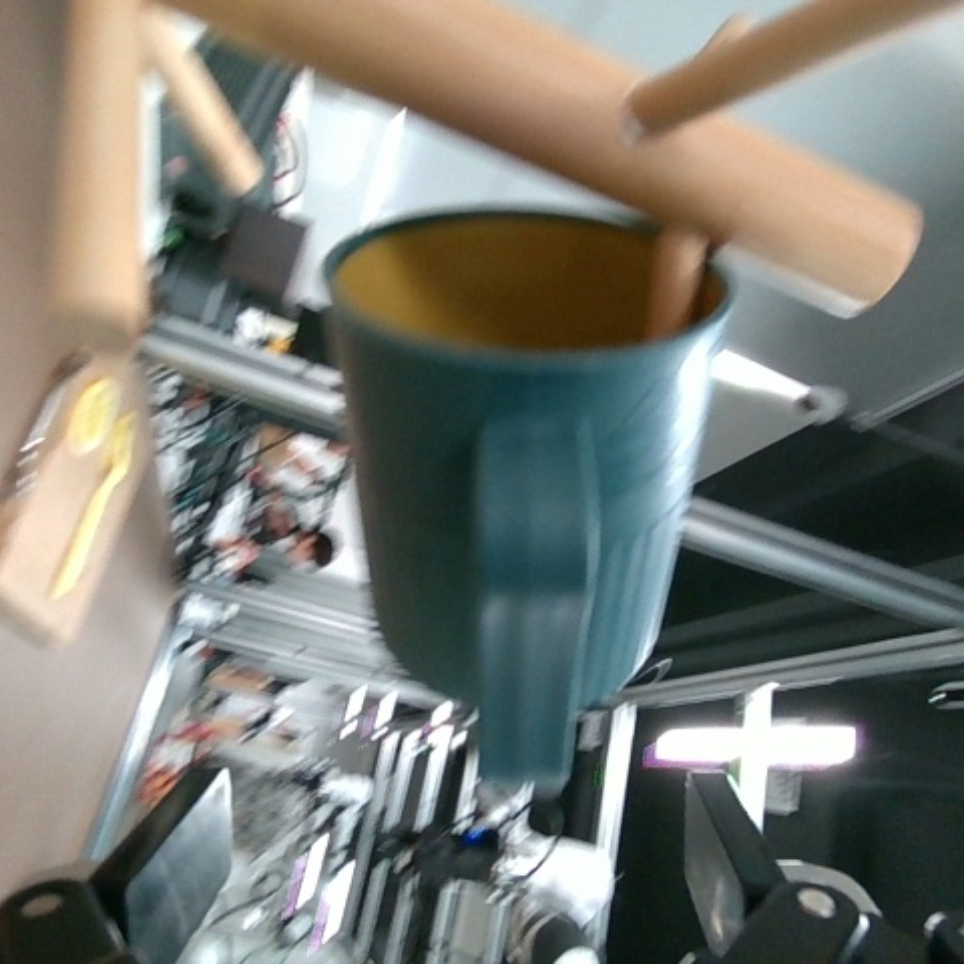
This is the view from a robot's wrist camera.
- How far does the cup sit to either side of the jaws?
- Right 1.2 cm.
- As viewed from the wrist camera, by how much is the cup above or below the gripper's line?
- Up 6.8 cm.
